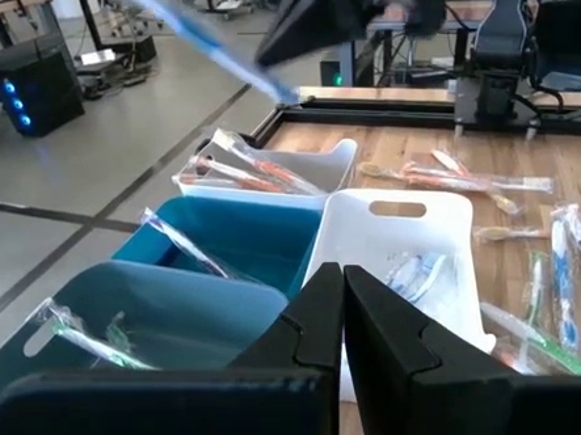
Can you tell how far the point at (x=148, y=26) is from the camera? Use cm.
504.7 centimetres
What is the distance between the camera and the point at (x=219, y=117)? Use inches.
119.5 inches
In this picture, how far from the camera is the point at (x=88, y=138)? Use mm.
2965 millimetres
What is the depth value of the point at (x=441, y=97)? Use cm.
77.5 centimetres
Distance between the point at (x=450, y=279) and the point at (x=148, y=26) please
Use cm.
550.2 centimetres
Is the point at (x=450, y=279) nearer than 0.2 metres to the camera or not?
nope
